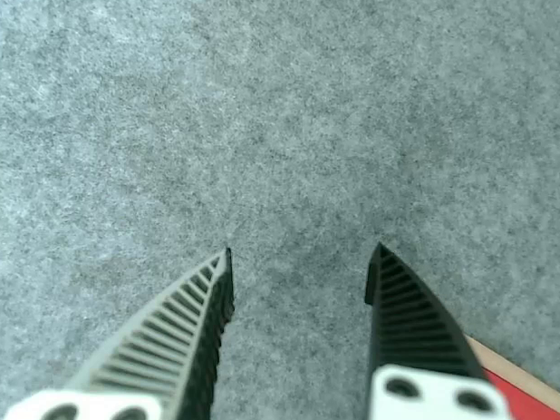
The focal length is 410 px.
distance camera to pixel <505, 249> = 234 millimeters
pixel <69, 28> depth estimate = 188 millimeters
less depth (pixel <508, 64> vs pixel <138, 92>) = pixel <138, 92>
